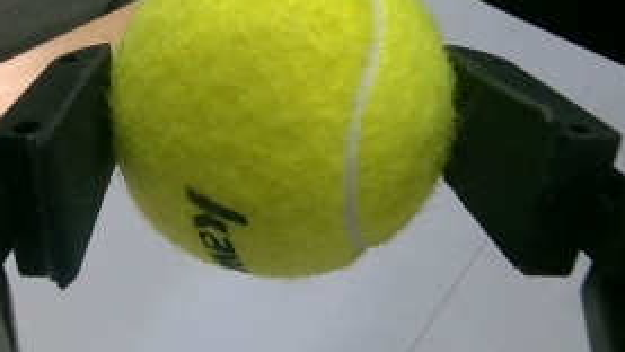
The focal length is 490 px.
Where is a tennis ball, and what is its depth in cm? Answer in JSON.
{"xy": [280, 71], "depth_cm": 7.9}
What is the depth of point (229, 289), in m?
0.29
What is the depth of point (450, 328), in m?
0.29
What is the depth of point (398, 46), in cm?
8.2
